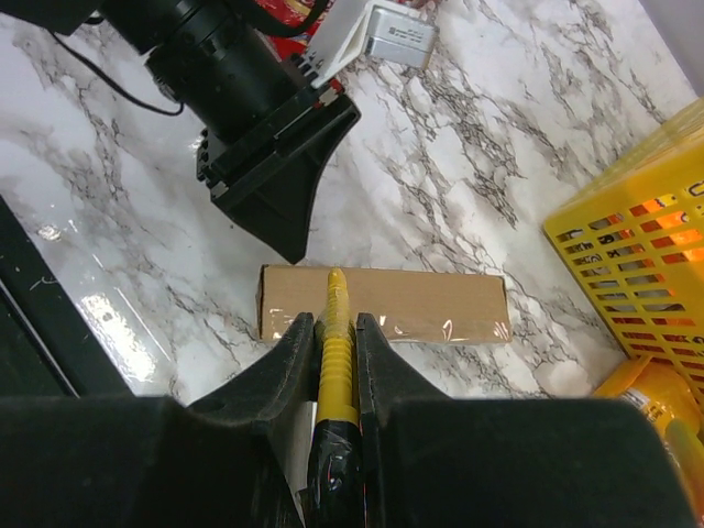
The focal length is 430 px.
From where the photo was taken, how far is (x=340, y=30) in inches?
9.00

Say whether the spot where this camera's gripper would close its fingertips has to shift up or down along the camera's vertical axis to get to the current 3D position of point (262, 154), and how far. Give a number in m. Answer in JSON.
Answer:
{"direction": "up", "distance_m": 0.082}

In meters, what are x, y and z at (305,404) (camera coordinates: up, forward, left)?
(-0.032, 0.100, 0.012)

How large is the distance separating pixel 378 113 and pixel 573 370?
0.33 meters

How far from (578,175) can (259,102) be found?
0.38m

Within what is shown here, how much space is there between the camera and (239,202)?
25.6 cm

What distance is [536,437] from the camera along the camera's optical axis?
3.3 cm

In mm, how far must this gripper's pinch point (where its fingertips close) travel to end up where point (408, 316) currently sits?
158

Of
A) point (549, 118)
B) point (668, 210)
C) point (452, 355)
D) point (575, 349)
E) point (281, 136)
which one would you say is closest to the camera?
point (281, 136)

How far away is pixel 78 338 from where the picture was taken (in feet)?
1.12

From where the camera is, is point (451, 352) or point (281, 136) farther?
point (451, 352)

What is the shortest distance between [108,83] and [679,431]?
1.907 ft

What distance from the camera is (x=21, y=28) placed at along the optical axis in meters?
0.36

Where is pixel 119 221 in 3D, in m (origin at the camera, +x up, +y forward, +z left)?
(0.037, 0.357, 0.196)

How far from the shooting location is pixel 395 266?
1.337 feet

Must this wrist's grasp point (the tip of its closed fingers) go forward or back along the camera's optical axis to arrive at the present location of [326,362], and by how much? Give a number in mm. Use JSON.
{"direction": "back", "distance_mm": 36}

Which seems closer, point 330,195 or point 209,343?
point 209,343

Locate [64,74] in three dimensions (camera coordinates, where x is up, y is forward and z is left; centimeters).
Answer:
(16.3, 36.2, 24.6)

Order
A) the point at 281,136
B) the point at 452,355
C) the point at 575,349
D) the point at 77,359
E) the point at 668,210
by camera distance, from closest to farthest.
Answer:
the point at 281,136 → the point at 668,210 → the point at 77,359 → the point at 452,355 → the point at 575,349

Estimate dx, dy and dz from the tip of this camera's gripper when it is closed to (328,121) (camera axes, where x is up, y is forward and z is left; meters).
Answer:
(0.099, 0.089, 0.009)

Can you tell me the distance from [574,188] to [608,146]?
74 mm

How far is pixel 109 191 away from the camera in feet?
1.17

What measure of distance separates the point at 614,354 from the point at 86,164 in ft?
1.76

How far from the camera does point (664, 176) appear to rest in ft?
0.96

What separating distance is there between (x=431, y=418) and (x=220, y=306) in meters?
0.35

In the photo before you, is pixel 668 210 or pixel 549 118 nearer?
pixel 668 210

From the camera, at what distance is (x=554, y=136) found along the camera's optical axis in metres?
0.47
